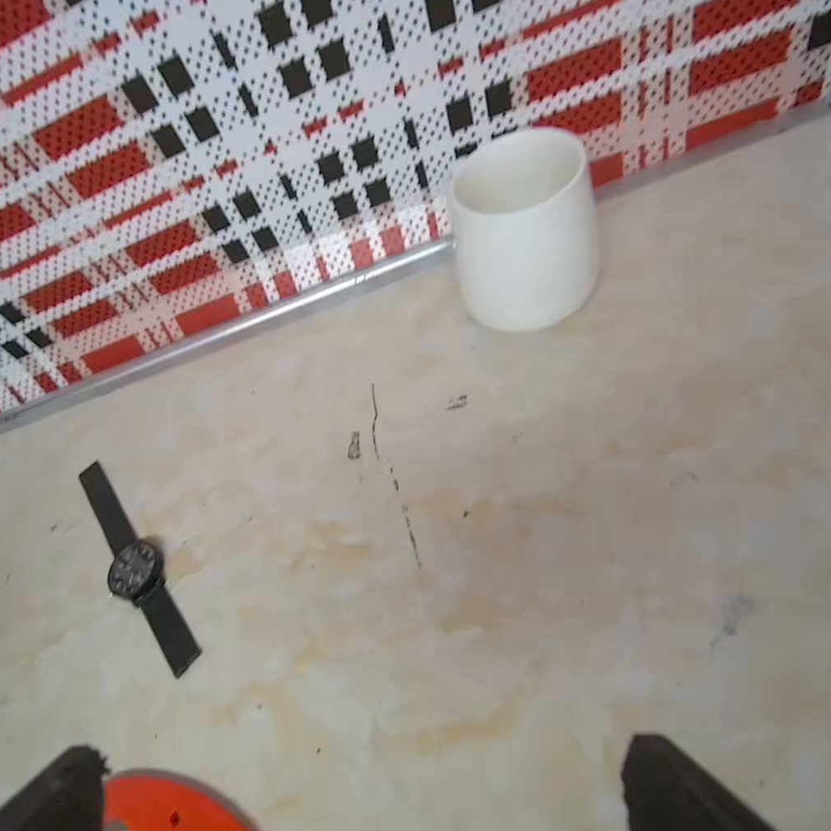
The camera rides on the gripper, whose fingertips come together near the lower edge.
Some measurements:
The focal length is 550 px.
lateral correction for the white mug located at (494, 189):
Right: 8.6 cm.
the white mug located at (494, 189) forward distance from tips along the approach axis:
34.3 cm.
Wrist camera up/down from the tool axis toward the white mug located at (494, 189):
Up.
